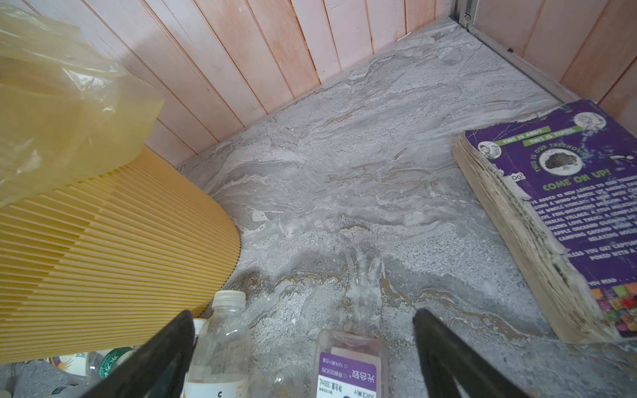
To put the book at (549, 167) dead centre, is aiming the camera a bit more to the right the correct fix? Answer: yes
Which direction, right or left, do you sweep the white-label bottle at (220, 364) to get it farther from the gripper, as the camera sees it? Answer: left
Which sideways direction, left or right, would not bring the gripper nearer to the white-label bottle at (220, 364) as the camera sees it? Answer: right
